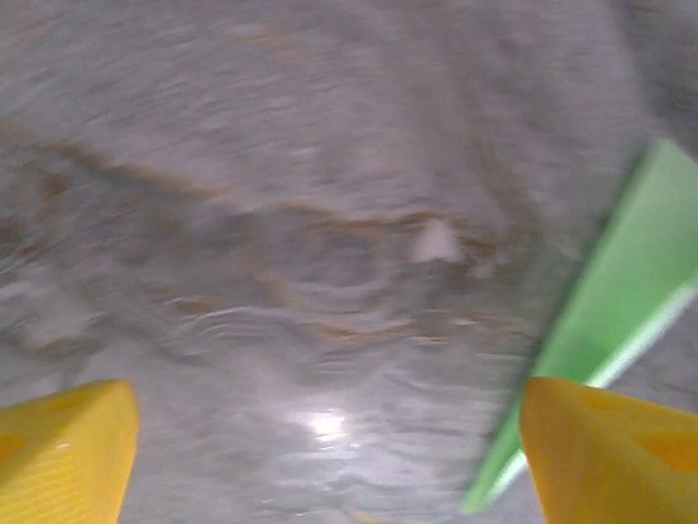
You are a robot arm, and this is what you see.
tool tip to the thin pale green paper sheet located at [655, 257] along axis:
16.0 cm
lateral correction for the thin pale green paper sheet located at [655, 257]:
Right
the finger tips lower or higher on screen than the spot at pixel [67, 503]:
Higher
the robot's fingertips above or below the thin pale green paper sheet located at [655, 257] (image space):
Below
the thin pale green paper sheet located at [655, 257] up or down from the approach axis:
Down
